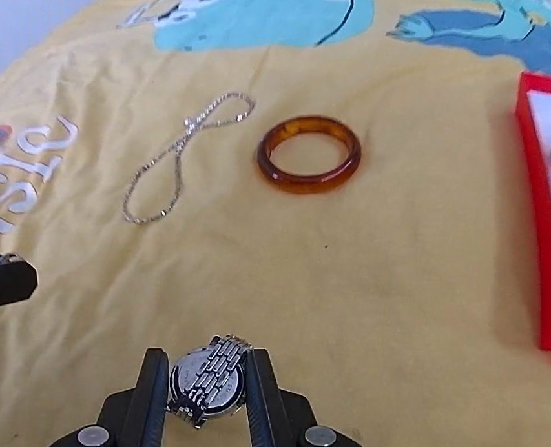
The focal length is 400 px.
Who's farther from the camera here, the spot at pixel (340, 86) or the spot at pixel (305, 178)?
The spot at pixel (340, 86).
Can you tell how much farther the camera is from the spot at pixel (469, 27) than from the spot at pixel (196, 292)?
~15 centimeters.
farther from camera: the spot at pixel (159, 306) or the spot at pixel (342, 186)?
The spot at pixel (342, 186).
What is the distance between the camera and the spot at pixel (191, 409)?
~11 centimeters.
